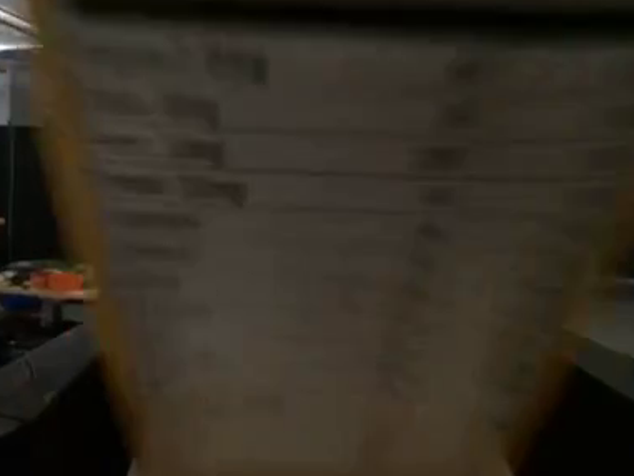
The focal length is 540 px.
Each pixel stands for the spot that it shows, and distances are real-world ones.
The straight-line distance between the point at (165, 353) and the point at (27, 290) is 324.5 centimetres.
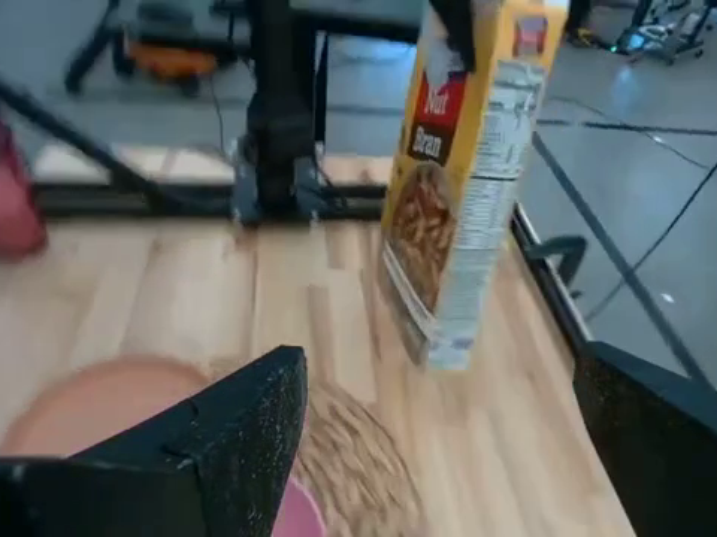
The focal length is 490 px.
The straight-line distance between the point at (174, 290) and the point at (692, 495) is 61.8 centimetres.
